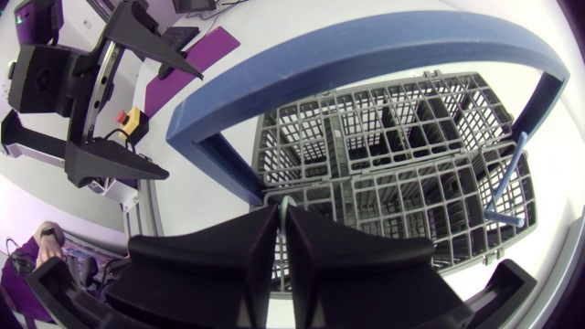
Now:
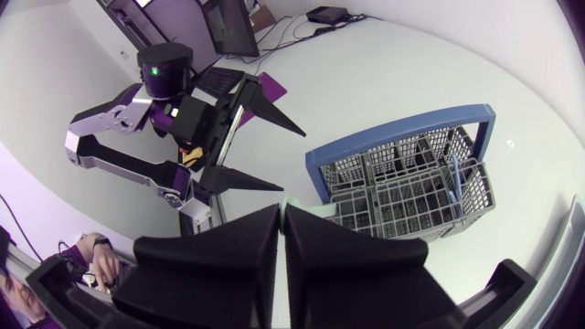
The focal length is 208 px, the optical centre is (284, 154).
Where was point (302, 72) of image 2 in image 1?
[261, 23]
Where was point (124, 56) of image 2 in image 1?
[88, 25]
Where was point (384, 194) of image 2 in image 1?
[366, 196]
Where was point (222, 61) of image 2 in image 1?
[181, 21]
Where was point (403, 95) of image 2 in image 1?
hidden
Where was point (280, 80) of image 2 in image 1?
[234, 33]
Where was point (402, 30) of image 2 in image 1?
out of view
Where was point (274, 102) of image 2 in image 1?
[224, 57]
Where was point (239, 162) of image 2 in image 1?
hidden
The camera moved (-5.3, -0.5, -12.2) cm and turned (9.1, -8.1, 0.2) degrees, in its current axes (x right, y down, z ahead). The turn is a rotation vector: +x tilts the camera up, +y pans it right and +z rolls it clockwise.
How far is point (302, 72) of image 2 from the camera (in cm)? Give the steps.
In image 1: (261, 23)
Lens distortion: too large to triangulate
Depth: about 69.2 cm
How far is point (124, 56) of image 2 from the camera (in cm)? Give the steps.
In image 1: (88, 25)
Lens distortion: too large to triangulate
Depth: about 184.1 cm
